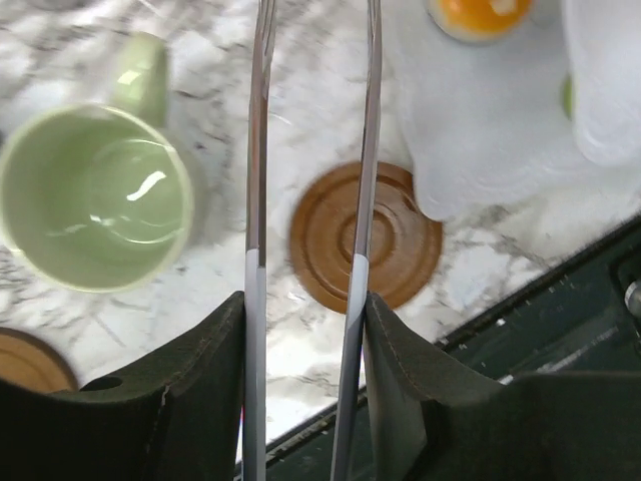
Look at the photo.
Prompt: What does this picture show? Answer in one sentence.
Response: A gripper's two long fingers reach over a white marbled surface with a pale green mug, round brown discs and some pale, translucent-looking items.

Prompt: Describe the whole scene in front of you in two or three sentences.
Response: You are looking down at a white surface with grey marbling, with your two gripper fingers extending up the middle of the view. A pale green mug sits on the left, and there are round brown discs at the lower left and near the centre. At the upper right are whitish items with something orange and white by them, and a dark area runs along the lower right.

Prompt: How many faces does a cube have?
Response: A cube has six faces.

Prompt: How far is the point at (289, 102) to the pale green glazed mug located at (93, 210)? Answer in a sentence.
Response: Between the point at (289, 102) and the pale green glazed mug located at (93, 210), the distance is 14.3 cm.

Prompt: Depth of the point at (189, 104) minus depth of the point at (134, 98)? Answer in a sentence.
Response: The additional distance from the camera to the point at (189, 104), beyond the point at (134, 98), is 7.6 cm.

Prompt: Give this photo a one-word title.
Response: Tabletop

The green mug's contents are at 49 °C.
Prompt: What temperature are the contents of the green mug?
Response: 49 °C

